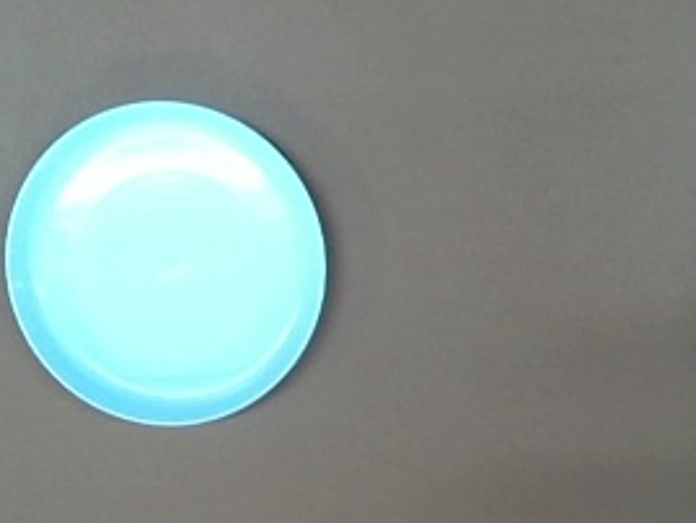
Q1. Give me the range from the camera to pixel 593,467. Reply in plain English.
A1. From the lens, pixel 593,467 is about 598mm away.

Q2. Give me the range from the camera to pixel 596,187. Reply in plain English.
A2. Pixel 596,187 sits 592mm from the camera.

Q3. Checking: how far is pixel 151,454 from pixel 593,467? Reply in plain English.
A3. distance from pixel 151,454 to pixel 593,467 is roughly 271mm

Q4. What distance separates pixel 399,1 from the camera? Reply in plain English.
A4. Measured from the camera, pixel 399,1 is 593mm away.

